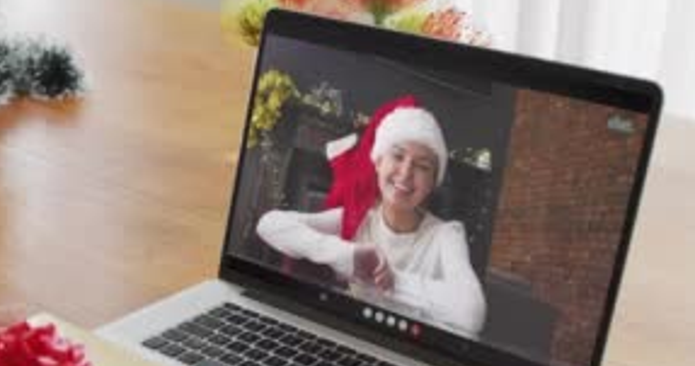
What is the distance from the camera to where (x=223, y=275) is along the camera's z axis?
109 centimetres

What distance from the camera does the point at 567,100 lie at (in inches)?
36.6

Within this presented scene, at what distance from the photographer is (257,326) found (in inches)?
40.4

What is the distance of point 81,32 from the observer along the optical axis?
1.84m

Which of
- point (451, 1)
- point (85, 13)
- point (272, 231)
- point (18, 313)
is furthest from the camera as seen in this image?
point (451, 1)

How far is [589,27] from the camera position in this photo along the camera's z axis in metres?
2.59

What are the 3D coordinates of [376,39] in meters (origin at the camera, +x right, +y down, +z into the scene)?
(0.02, -0.11, 1.01)

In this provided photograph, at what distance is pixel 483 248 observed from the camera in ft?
3.11

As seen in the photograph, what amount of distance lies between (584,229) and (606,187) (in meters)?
0.03

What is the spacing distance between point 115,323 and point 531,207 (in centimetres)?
34

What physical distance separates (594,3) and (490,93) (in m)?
1.67

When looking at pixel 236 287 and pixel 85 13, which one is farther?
pixel 85 13

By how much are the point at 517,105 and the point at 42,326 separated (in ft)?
1.19

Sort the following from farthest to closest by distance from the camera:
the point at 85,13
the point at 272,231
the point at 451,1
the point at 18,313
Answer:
the point at 451,1, the point at 85,13, the point at 272,231, the point at 18,313

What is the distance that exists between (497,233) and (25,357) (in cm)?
35

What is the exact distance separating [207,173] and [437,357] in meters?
0.48

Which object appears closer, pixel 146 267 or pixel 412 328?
pixel 412 328

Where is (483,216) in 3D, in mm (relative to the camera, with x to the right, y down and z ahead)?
(93, 24, 948)

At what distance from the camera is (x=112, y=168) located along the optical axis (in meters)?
1.40

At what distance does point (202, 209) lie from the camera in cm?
129

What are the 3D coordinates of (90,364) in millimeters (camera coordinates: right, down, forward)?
(-150, 107, 780)

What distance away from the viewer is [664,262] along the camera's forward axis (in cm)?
119
